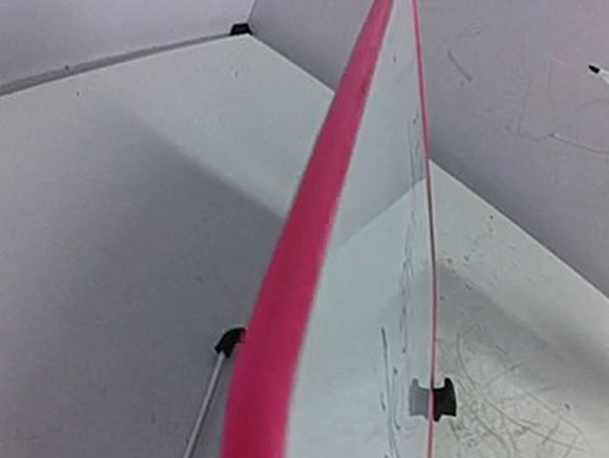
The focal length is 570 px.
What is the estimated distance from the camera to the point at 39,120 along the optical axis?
477 mm

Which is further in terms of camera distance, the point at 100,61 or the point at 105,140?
the point at 100,61

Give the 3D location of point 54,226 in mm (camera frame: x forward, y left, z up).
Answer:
(400, 186, 3)

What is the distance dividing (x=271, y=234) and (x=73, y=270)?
17.0cm

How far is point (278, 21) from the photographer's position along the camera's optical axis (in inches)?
30.28

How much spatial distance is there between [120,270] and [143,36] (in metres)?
0.368

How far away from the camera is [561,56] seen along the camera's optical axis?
1.919 feet

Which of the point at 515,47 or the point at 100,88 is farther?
the point at 515,47

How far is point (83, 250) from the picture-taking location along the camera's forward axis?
15.55 inches

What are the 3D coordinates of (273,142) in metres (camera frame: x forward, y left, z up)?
(0.585, 0.032, 0.089)

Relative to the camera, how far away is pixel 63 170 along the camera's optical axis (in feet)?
1.457

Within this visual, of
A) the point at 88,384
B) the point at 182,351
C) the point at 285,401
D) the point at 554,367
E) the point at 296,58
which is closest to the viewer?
the point at 285,401

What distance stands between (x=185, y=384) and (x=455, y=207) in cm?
39.2

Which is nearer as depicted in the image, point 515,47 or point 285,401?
point 285,401

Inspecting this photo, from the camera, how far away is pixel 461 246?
577 mm

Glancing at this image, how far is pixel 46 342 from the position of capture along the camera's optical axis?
0.330 metres

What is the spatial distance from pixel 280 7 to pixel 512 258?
460 mm

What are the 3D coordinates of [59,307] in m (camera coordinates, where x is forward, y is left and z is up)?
(0.353, 0.162, -0.049)

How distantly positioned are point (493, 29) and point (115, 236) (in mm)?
476

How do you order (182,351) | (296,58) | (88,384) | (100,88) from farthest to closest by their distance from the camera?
(296,58) > (100,88) > (182,351) > (88,384)

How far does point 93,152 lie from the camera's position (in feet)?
1.556

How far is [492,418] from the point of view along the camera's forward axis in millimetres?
415

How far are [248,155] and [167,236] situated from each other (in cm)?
14.9
